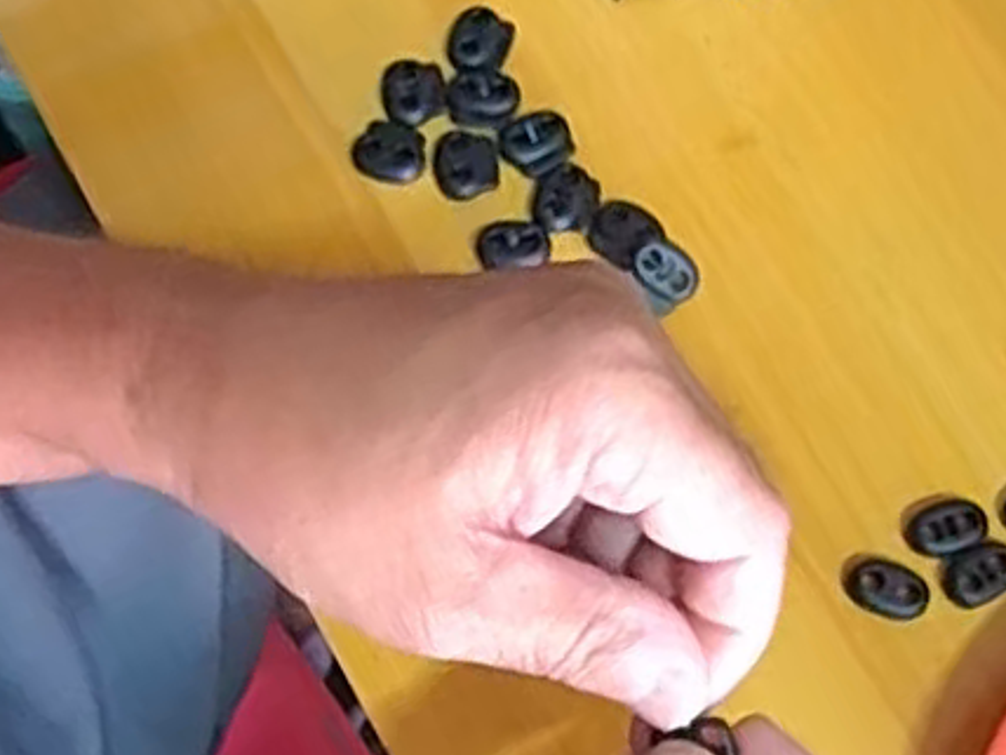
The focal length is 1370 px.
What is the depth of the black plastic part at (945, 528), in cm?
37.9
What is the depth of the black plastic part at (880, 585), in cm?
37.6
